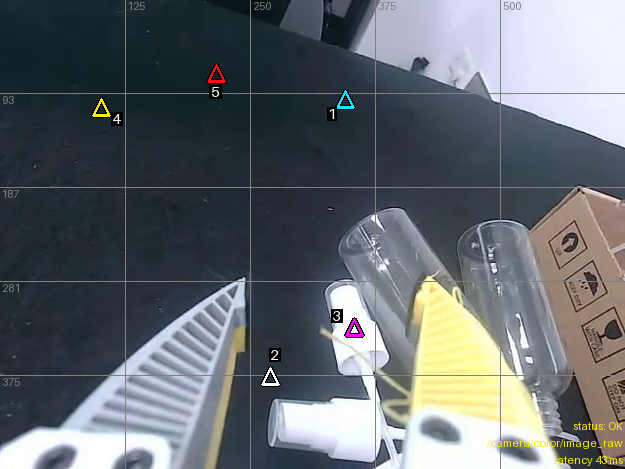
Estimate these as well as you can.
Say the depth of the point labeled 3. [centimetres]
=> Estimated at 19.7 cm.
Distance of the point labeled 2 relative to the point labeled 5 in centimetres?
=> I get 21.4 cm.
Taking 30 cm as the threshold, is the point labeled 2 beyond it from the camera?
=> no
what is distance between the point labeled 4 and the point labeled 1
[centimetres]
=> Around 17.6 cm.
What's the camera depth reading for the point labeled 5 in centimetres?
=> It's 31.1 cm away.
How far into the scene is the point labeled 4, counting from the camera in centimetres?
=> Depth: 25.4 cm.
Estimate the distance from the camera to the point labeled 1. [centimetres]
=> I'd estimate 34.5 cm.
